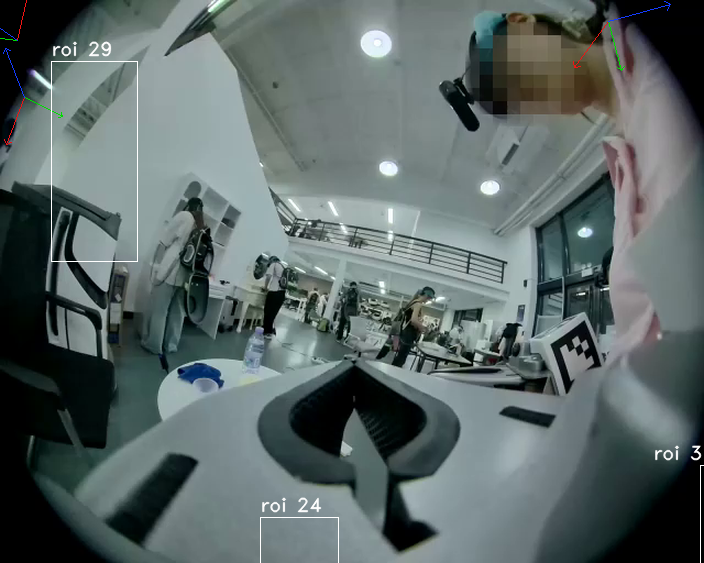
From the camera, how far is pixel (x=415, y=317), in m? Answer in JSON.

{"result_m": 2.29}

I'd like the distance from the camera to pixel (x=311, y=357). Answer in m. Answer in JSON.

{"result_m": 2.55}

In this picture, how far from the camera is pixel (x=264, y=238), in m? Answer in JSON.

{"result_m": 2.97}

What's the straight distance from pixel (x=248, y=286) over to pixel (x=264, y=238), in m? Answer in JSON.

{"result_m": 0.99}

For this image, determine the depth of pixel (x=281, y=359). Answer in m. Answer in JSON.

{"result_m": 2.13}

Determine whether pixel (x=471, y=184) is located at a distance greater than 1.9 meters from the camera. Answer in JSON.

{"result": true}

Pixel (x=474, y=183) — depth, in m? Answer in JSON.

{"result_m": 4.28}

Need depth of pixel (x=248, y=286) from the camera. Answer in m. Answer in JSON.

{"result_m": 2.78}

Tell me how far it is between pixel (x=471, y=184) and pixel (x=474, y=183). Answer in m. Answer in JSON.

{"result_m": 0.12}

